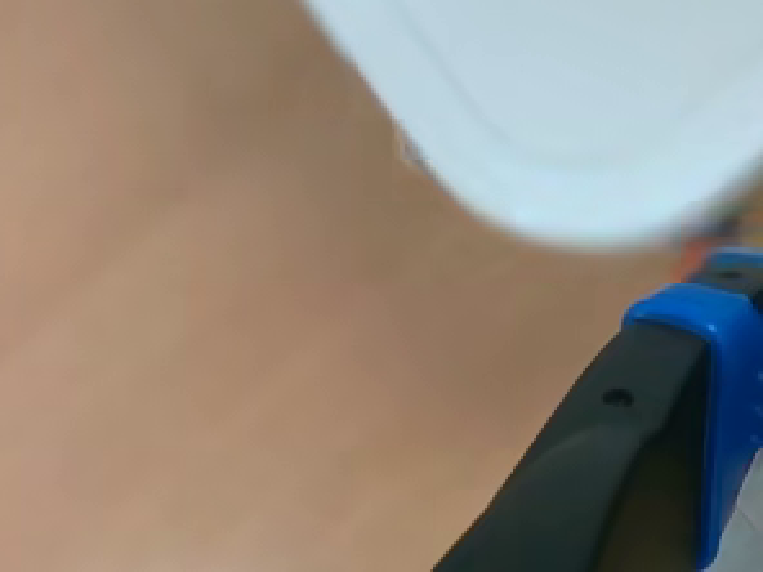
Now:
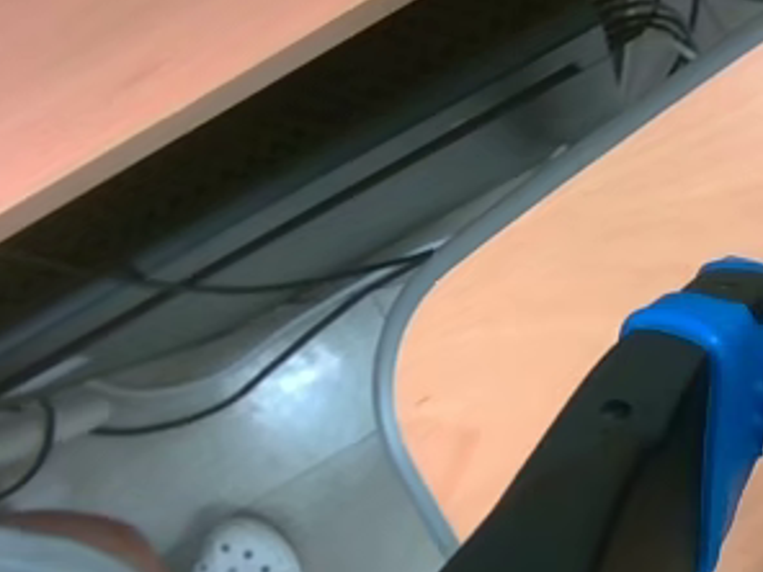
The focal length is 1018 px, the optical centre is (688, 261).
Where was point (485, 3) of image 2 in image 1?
out of view
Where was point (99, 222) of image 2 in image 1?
hidden
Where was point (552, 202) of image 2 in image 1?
out of view
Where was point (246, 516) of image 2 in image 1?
out of view
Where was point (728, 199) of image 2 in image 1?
out of view
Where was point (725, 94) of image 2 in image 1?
out of view
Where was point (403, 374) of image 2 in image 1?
out of view
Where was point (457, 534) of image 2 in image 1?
out of view
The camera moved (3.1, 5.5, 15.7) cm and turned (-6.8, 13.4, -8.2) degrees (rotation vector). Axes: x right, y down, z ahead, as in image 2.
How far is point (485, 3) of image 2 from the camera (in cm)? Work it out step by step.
Same point in image 1: out of view, so can't triangulate
Estimated depth ≈ 49.0 cm
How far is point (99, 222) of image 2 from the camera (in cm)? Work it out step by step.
Same point in image 1: hidden, so can't triangulate
Estimated depth ≈ 48.4 cm
